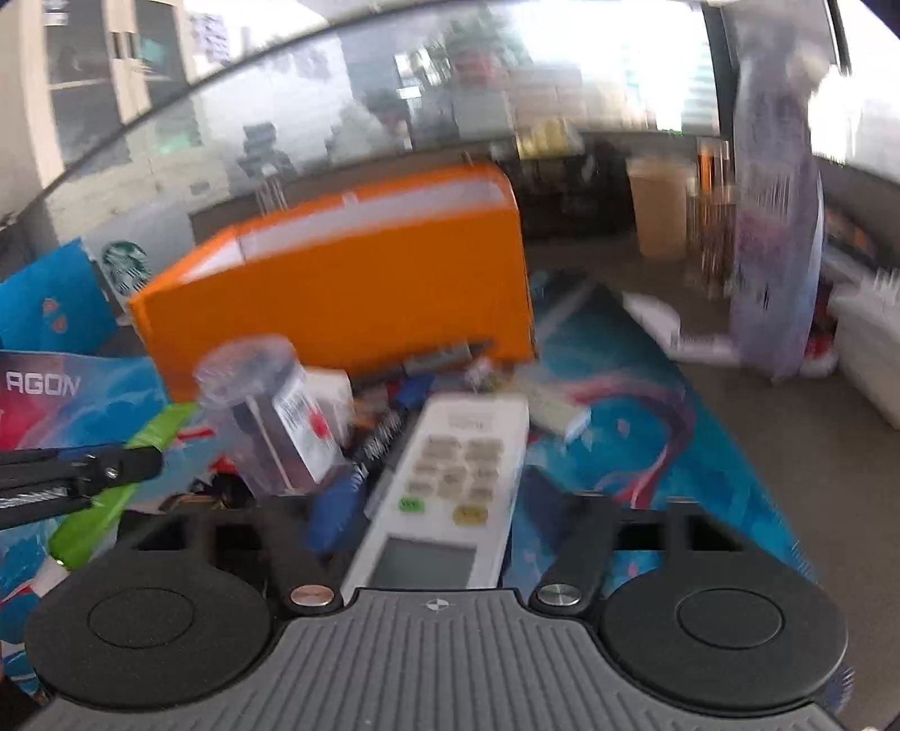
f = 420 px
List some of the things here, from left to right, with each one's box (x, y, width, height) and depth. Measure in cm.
1. orange box: [129, 164, 405, 237]; 24.2 cm
2. clear plastic container: [194, 335, 146, 164]; 15.4 cm
3. white eraser: [497, 376, 94, 67]; 21.7 cm
4. colorful desk mat: [503, 271, 308, 324]; 19.4 cm
5. pen holder: [686, 185, 51, 114]; 27.3 cm

